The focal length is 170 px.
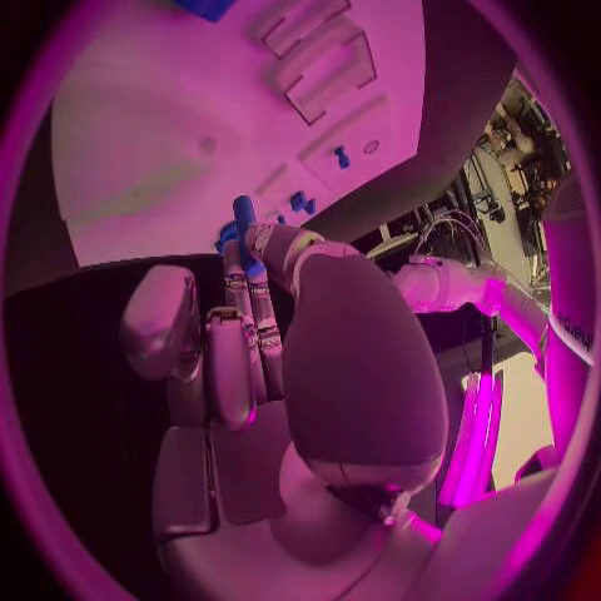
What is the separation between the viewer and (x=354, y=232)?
1.960 ft

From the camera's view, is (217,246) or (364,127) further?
(217,246)

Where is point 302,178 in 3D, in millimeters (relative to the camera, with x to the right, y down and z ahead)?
(7, -133, 210)

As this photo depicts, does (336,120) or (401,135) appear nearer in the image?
(336,120)

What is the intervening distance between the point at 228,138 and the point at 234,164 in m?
0.033

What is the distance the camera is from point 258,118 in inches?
4.38

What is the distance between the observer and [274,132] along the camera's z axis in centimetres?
13.1

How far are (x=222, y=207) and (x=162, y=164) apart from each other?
0.104m

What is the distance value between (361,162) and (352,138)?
6.1cm

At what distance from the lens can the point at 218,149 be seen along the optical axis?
0.123 meters

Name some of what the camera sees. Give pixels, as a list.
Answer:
- peg (246, 214)

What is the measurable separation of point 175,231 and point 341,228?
0.450m

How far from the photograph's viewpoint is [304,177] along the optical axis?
20.9cm

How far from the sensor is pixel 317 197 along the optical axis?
10.74 inches

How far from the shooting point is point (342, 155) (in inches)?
6.68

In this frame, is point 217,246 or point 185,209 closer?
point 185,209

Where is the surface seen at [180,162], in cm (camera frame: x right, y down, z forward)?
(-10.4, -9.8, 11.1)

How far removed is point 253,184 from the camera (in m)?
0.189
